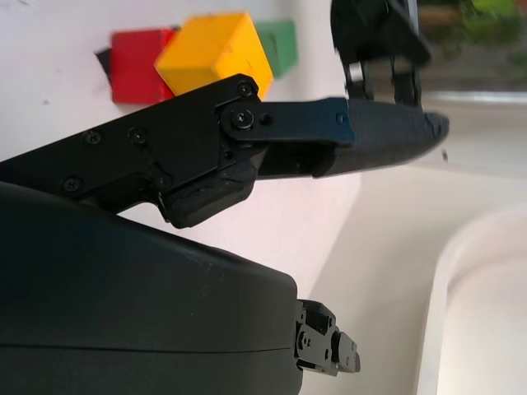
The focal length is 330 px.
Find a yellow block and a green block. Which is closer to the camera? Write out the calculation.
Yellow block: pixel (215, 47), depth ≈ 18.0 cm
Green block: pixel (277, 34), depth ≈ 32.5 cm
Compare the depths: 18.0 < 32.5
Closer to the camera: yellow block
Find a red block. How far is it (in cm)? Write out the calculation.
Position in the image: (137, 84)
Edges: (141, 104), (144, 30)
Apparent size = sqrt((144 - 141)^2 + (104 - 30)^2) = 74 px
Real size ≈ 4.4 cm
Distance from the camera = focal length * real size / apparent size = 330 * 4.4 / 74 = 19.6 cm
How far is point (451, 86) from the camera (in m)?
1.66
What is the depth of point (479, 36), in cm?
153.3
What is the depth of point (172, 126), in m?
0.08
